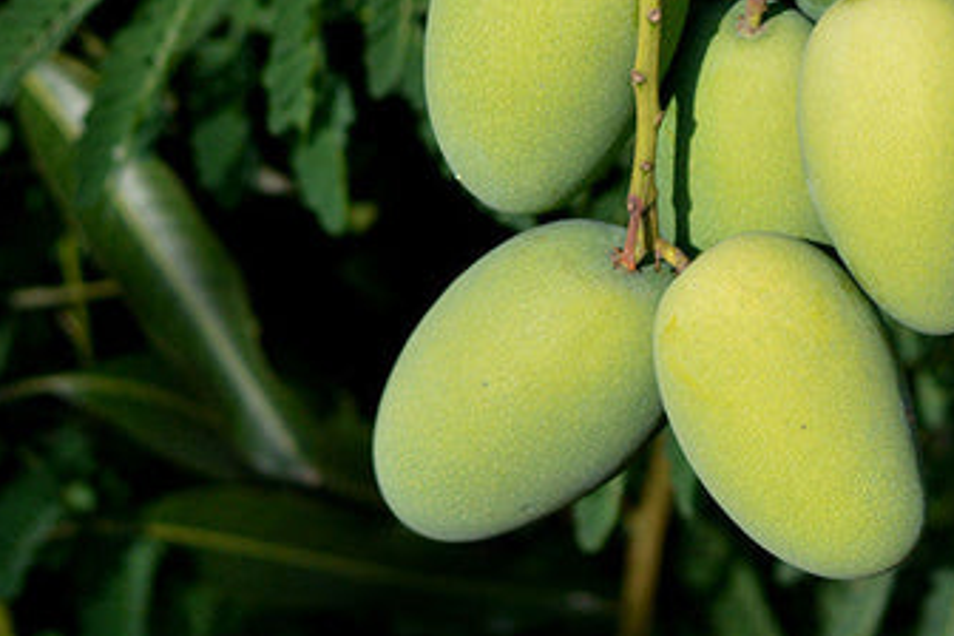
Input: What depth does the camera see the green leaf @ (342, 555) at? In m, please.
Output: 1.050 m.
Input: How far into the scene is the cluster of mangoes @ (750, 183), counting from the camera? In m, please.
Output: 0.690 m.
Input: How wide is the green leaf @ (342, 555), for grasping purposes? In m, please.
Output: 0.041 m.
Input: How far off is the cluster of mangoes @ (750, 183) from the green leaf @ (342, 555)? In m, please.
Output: 0.436 m.
